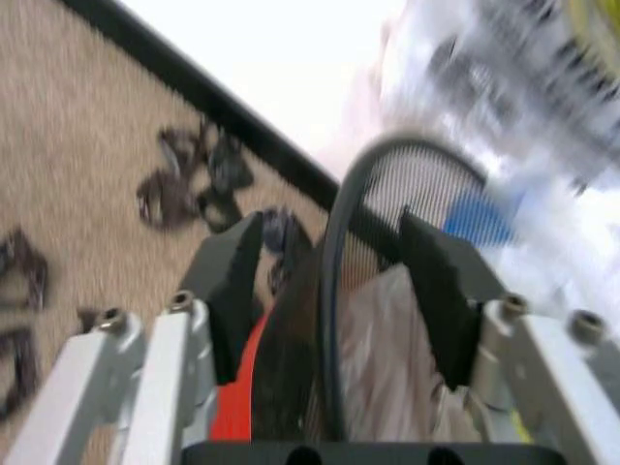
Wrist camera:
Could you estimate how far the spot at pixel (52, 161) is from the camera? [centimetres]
Around 33.4 cm
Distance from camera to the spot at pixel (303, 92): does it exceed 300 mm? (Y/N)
Y
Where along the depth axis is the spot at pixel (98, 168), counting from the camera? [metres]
Around 0.357 m
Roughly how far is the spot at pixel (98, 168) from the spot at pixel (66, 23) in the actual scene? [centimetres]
Around 16.6 cm
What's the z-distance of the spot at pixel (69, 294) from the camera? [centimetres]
Around 29.7 cm
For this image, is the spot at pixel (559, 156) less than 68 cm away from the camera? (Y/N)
Y
